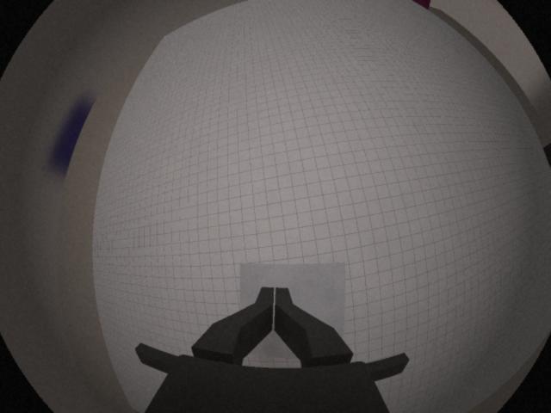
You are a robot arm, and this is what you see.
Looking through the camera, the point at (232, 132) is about 225 mm away.
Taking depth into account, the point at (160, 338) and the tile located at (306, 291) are 214 mm apart.
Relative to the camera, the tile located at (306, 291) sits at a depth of 161 mm.
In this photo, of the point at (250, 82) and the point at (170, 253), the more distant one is the point at (250, 82).
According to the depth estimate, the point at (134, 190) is 245 mm from the camera.
